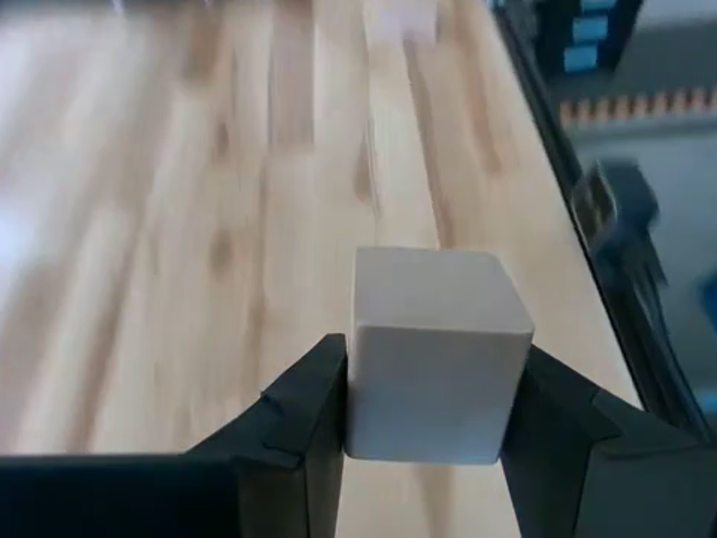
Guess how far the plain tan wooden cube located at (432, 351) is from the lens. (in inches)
3.1 inches.
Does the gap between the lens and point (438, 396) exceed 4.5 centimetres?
Yes.
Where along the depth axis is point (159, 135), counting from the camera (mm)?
431 millimetres.
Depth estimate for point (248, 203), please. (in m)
0.376 metres.
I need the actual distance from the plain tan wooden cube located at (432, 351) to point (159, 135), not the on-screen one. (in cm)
42.1 centimetres.
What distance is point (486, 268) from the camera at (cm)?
9.5 centimetres.
